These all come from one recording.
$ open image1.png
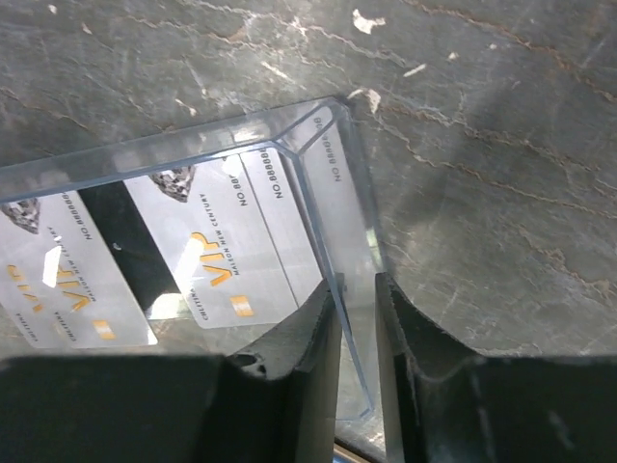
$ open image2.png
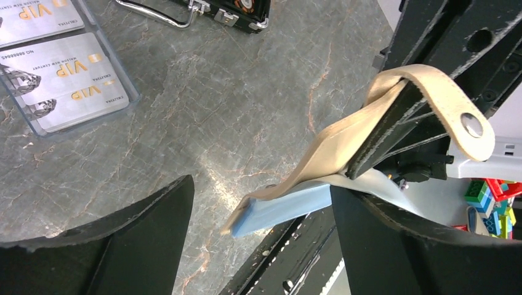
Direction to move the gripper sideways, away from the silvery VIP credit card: right.
